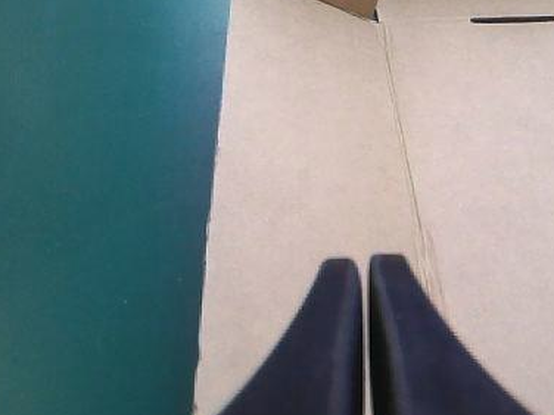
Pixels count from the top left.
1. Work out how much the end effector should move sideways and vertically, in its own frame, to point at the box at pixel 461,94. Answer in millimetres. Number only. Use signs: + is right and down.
(+61, +64)
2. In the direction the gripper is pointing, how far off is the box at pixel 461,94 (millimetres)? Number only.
297
